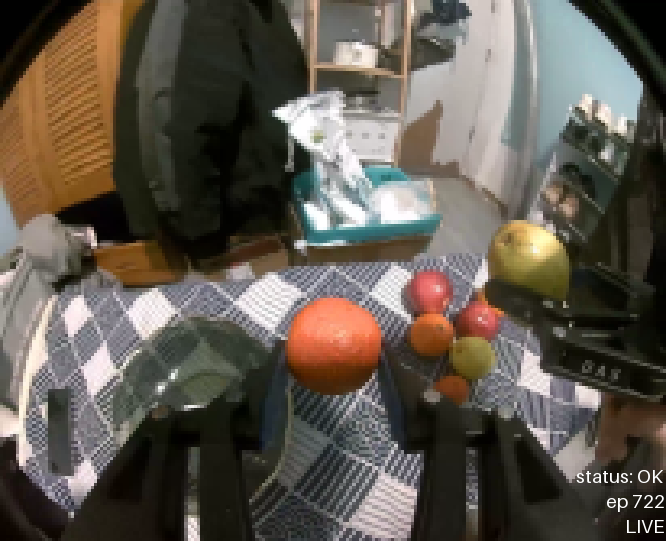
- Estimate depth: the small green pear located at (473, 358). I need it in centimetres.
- 28.3 centimeters.
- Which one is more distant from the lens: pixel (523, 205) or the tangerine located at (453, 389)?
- Pixel (523, 205).
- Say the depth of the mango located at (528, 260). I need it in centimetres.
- 11.7 centimeters.
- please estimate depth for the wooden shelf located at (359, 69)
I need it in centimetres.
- 56.1 centimeters.
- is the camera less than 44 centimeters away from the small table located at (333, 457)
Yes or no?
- Yes.
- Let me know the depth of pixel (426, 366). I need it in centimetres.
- 33.1 centimeters.
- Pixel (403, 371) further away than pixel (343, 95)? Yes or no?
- No.
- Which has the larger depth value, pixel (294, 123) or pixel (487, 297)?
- Pixel (294, 123).
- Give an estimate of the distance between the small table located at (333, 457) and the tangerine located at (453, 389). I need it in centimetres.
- 16.4 centimeters.
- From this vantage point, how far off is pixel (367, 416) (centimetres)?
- 27.0 centimeters.
